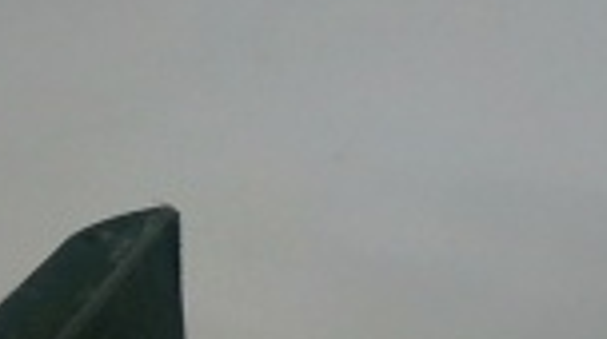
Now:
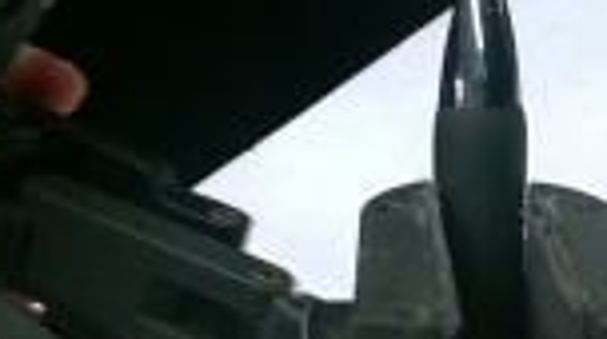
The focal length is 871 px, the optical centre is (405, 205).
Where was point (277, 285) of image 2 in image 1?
moved
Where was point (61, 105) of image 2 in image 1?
out of view
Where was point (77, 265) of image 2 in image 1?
out of view
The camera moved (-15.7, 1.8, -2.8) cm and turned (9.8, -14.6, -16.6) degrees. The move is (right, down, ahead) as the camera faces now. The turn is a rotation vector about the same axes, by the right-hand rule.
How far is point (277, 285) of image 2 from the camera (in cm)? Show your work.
Match in image 1: it moved, so can't triangulate
Depth ≈ 14.3 cm
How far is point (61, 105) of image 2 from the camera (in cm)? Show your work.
Match in image 1: out of view, so can't triangulate
Depth ≈ 17.7 cm
